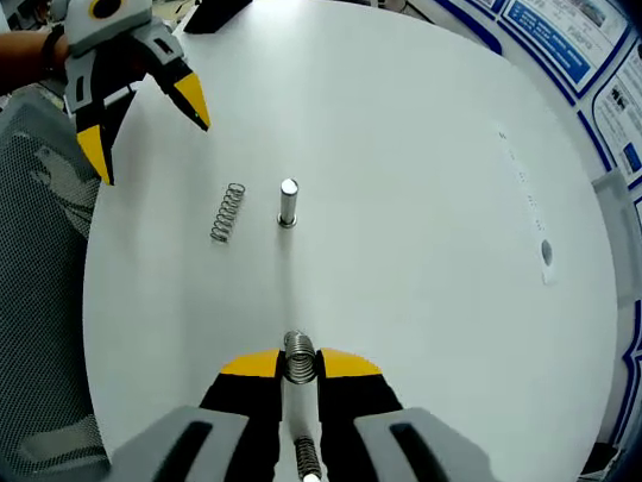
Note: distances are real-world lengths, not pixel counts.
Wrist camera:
spatial distance pixel (486, 283) to pixel (401, 279): 0.114 m.
extra camera distance pixel (362, 64) compared to pixel (486, 283): 0.083 m.
pixel (333, 363) camera range: 0.090 m.
